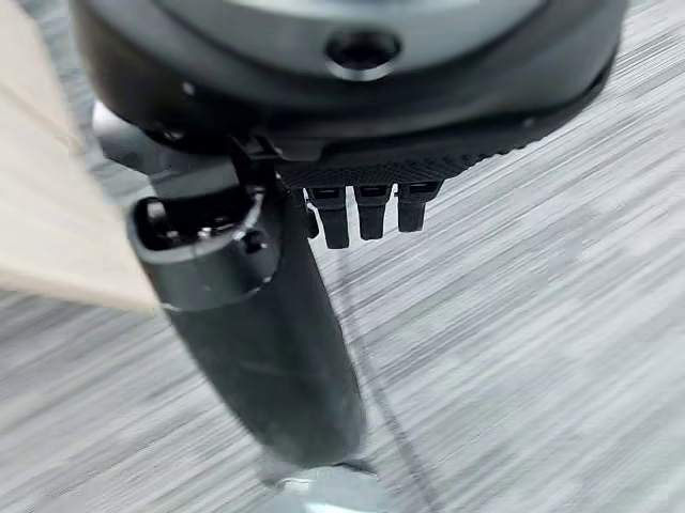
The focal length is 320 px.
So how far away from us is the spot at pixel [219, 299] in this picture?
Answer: approx. 61 mm
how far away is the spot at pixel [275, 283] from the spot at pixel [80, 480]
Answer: approx. 718 mm
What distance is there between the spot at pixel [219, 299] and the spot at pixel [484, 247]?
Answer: approx. 677 mm
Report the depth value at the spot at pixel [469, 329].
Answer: approx. 609 mm
